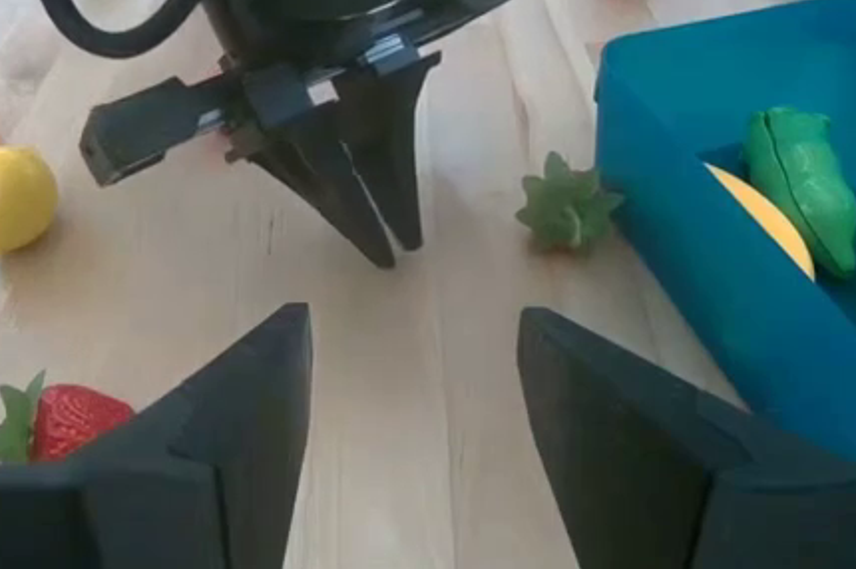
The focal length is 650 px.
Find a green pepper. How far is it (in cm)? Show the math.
Location: (793, 164)
Edges: (774, 107), (832, 273)
Size in the image = √((832 - 774)² + (273 - 107)²) = 176 px
Real size ≈ 7.4 cm
Distance = focal length · real size / size in the image = 650 · 7.4 / 176 = 27.3 cm
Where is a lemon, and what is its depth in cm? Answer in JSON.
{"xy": [4, 180], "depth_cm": 28.3}
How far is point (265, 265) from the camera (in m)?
0.286
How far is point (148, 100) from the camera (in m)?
0.211
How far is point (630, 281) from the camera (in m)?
0.265
